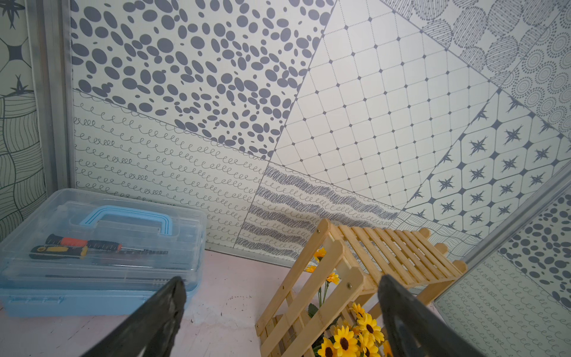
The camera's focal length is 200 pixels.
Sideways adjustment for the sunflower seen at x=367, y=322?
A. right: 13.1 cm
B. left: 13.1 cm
A.
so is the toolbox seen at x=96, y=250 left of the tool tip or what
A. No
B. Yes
B.
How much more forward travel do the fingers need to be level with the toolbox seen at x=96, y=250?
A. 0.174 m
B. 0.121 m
A.
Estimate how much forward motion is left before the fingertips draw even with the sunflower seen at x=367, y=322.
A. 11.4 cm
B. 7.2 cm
A.
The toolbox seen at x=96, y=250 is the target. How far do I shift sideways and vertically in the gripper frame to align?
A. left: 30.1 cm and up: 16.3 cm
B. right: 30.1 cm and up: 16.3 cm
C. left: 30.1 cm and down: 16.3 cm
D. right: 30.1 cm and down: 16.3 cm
C.
